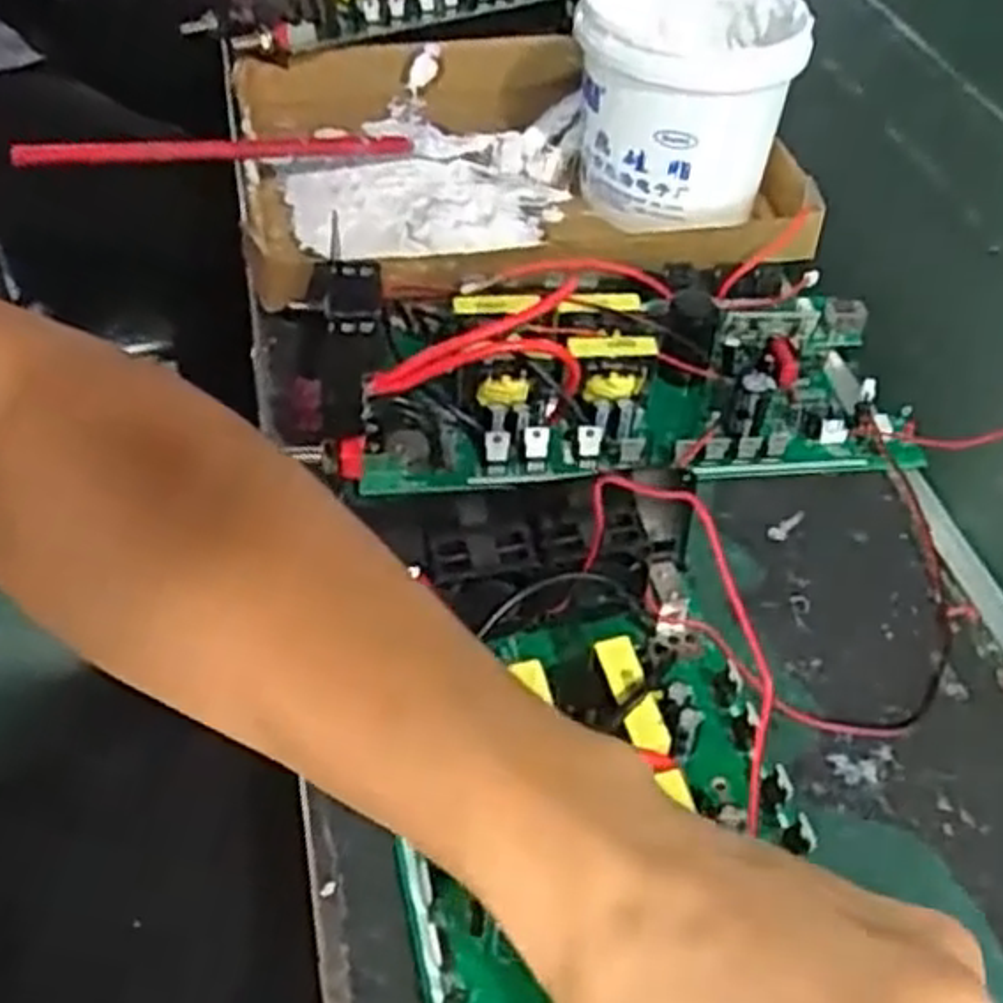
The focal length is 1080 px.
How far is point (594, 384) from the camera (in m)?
0.479
